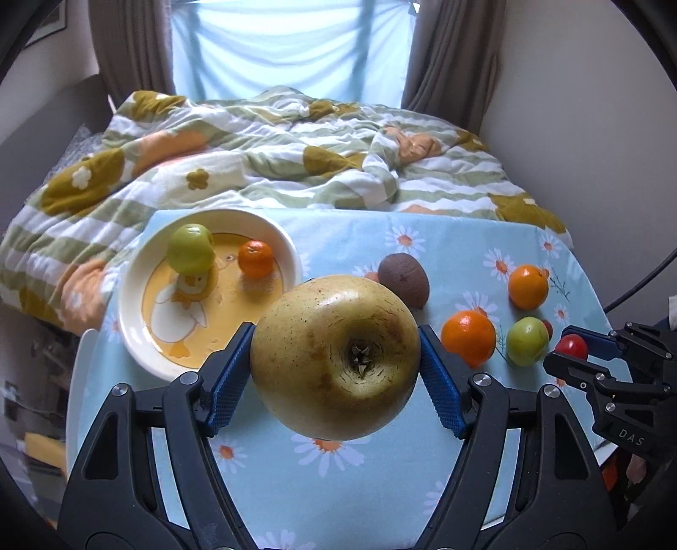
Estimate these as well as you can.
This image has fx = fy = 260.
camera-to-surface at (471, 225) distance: 35.9cm
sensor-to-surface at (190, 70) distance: 100.9cm
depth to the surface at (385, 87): 124.9cm
